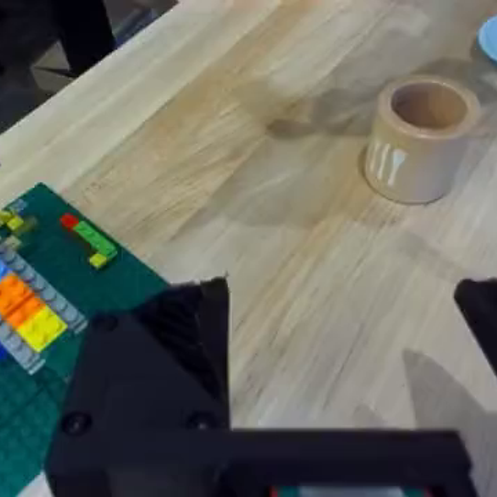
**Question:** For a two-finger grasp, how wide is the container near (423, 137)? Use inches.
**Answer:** 2.2 in

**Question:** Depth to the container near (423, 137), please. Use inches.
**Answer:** 11.1 in

